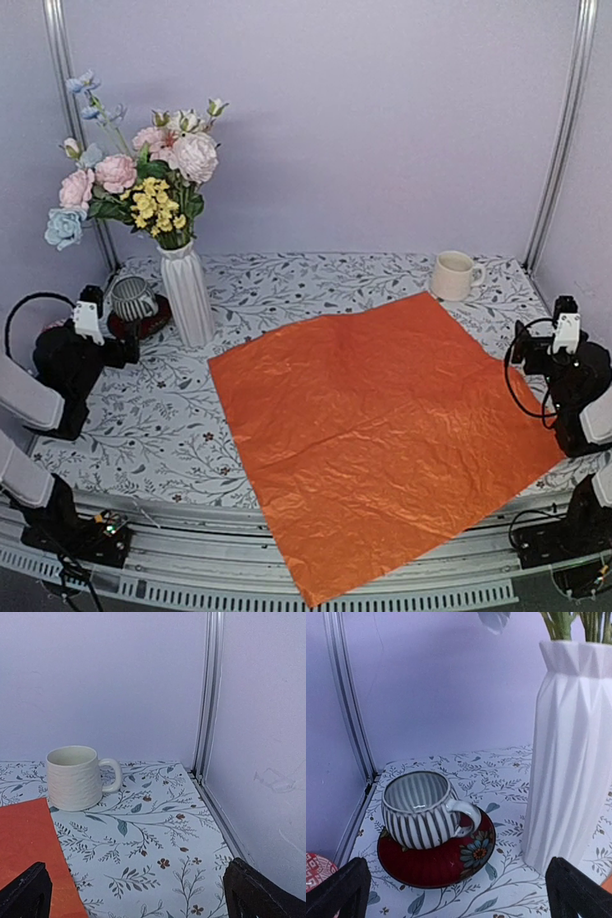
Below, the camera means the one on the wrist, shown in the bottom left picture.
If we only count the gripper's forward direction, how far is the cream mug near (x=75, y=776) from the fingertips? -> 22.4 cm
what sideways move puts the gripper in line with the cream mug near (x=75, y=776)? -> left by 9.3 cm
